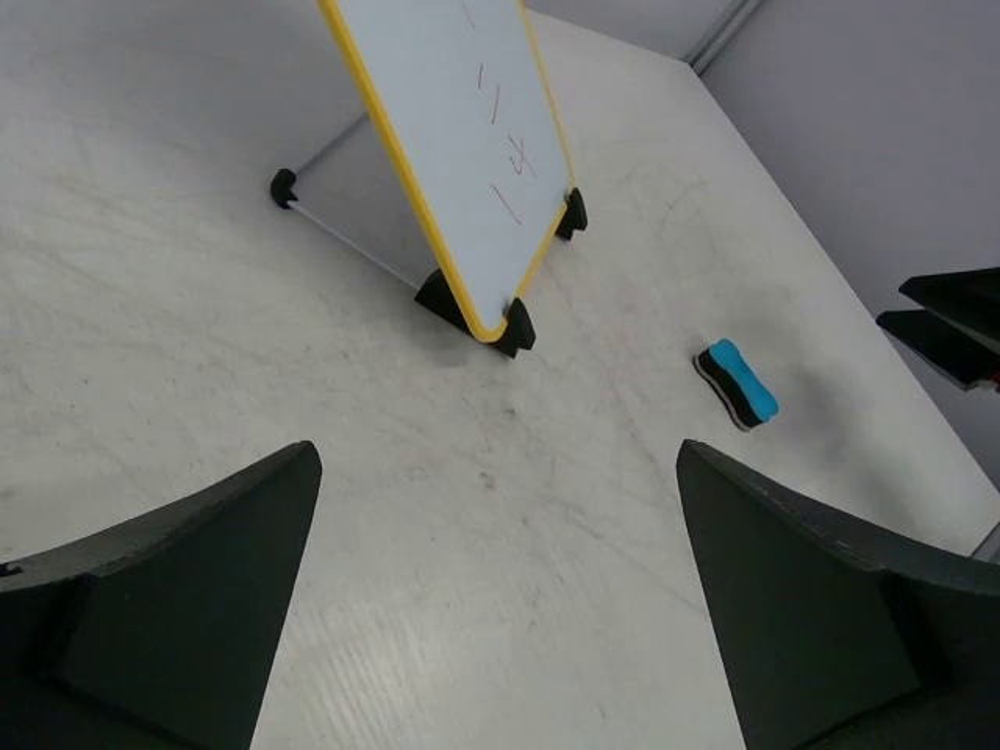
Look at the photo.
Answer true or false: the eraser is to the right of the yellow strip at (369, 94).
true
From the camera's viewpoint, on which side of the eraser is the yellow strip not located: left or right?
right
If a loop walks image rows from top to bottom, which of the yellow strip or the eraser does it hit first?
the yellow strip
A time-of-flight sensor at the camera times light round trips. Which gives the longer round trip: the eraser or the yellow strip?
the eraser
